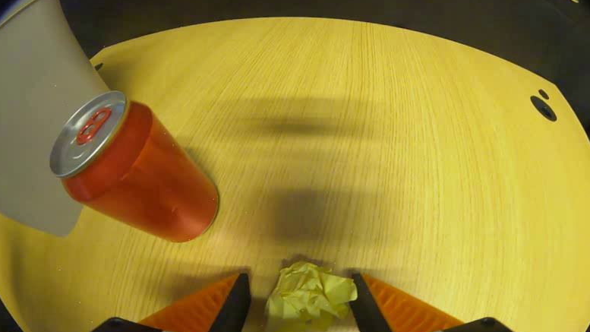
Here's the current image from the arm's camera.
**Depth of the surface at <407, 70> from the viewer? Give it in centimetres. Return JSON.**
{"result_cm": 24.7}

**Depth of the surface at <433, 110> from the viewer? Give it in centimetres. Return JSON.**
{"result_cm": 21.1}

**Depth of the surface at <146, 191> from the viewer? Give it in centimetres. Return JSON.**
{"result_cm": 10.0}

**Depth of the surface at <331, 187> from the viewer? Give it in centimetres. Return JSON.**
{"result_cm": 17.6}

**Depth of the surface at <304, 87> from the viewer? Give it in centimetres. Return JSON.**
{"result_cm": 23.6}

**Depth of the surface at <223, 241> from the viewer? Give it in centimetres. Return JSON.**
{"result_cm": 15.9}

